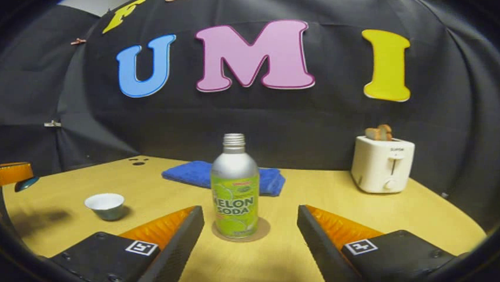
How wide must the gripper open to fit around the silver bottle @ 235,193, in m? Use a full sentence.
The span of the silver bottle @ 235,193 from edge to edge is 0.073 m.
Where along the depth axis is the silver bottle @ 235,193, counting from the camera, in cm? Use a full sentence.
The silver bottle @ 235,193 has a depth from the camera of 25.5 cm.
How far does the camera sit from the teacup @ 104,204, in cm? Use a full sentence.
The teacup @ 104,204 has a depth from the camera of 29.4 cm.
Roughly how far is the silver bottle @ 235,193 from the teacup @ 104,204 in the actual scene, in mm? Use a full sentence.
The segment joining the silver bottle @ 235,193 and the teacup @ 104,204 has a length of 320 mm.
